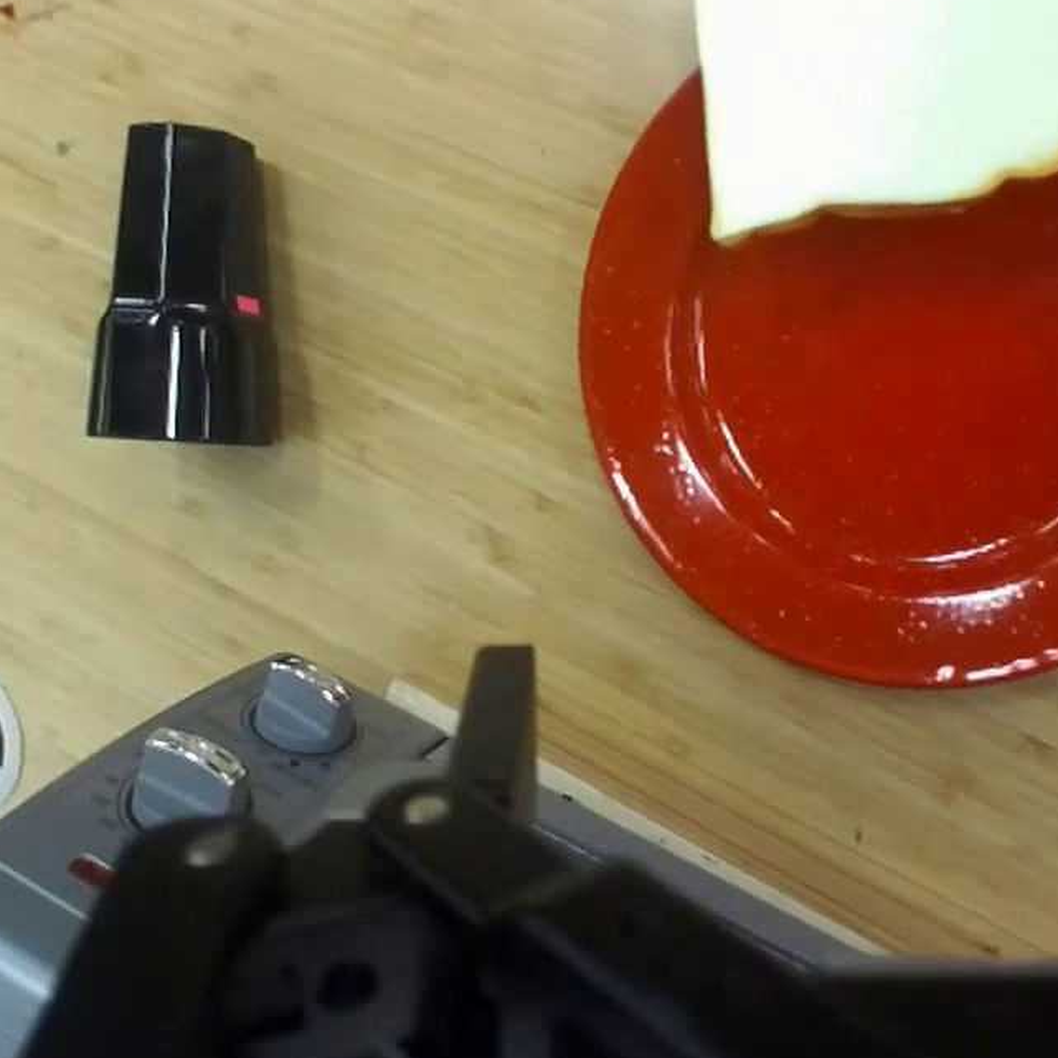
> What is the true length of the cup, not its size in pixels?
5.1 in
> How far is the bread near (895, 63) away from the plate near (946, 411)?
5.1 in
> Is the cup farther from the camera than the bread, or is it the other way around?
the cup
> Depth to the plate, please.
18.0 in
